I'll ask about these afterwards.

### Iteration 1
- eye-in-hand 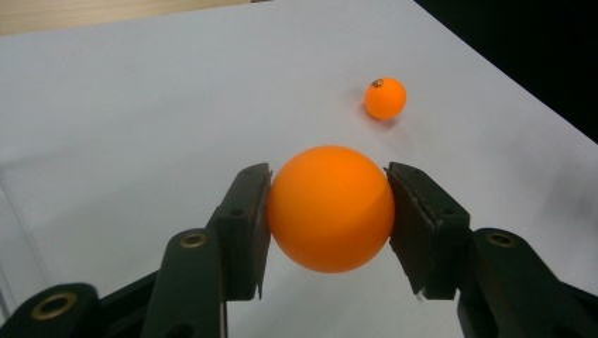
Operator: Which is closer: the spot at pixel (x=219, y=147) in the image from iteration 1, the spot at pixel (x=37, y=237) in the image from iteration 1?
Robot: The spot at pixel (x=37, y=237) in the image from iteration 1

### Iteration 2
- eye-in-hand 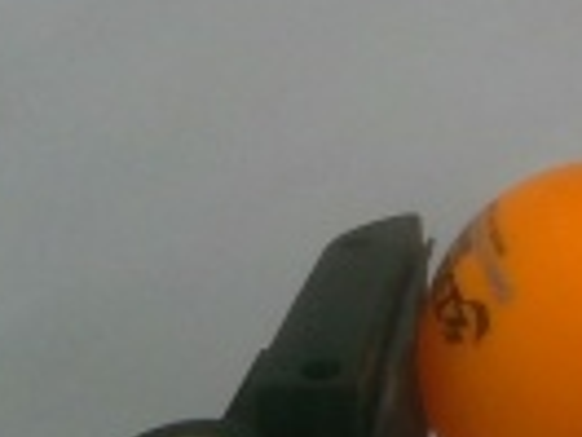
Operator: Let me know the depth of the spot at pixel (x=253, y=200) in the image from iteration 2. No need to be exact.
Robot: 7 inches
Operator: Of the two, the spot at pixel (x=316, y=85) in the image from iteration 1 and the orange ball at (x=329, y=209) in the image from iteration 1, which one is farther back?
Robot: The spot at pixel (x=316, y=85) in the image from iteration 1
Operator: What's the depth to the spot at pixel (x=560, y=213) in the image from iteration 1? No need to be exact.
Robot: 13 inches
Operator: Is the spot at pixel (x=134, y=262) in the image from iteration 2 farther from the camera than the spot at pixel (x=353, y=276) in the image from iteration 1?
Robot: Nope
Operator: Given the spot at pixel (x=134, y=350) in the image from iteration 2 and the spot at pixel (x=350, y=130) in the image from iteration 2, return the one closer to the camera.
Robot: The spot at pixel (x=134, y=350) in the image from iteration 2
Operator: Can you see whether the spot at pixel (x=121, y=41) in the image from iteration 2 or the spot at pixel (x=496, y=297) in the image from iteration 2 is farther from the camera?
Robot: The spot at pixel (x=121, y=41) in the image from iteration 2
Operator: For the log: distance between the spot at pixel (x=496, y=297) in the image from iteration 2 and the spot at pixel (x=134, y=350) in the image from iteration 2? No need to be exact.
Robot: 4 inches
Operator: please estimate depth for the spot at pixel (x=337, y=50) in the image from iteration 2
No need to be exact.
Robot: 8 inches
